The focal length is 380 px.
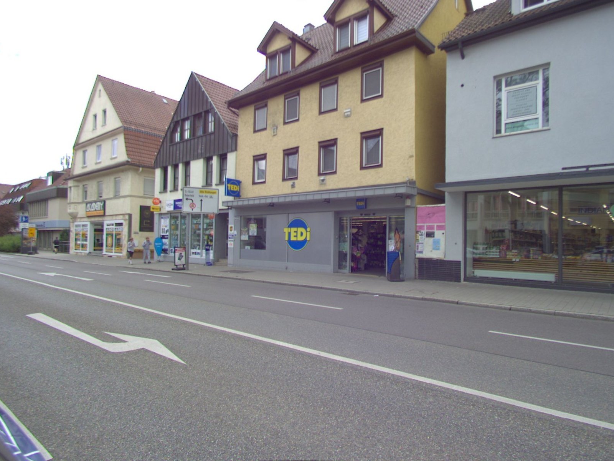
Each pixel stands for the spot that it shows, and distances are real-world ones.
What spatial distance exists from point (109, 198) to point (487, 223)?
2869 centimetres

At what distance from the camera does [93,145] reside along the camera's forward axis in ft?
112

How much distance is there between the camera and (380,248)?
20767 millimetres

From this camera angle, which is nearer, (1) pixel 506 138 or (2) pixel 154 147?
(1) pixel 506 138

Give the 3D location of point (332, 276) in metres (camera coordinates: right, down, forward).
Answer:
(1.04, 1.79, 15.55)

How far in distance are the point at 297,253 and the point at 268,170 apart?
4504 mm

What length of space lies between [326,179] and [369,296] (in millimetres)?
7053

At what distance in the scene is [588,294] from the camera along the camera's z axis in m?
10.2

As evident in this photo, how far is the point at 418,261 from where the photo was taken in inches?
545

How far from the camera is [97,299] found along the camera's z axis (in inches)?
361

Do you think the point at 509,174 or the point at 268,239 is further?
the point at 268,239

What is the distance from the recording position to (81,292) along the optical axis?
10.4m

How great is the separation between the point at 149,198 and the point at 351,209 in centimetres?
2039

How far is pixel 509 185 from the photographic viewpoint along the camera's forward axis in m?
11.7

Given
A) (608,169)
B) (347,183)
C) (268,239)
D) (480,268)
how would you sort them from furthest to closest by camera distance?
(268,239) → (347,183) → (480,268) → (608,169)

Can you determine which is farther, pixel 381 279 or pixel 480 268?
pixel 381 279

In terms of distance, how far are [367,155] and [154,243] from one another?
69.9 ft

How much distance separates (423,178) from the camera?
14.6 m

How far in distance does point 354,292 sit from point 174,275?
9.57m

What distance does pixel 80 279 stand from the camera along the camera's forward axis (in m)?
14.3

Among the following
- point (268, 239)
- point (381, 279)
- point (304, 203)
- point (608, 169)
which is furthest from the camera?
point (268, 239)

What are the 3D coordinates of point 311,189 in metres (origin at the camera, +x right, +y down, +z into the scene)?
(0.18, -1.80, 17.27)

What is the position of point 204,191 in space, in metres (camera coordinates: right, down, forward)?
(-5.06, -1.85, 18.91)
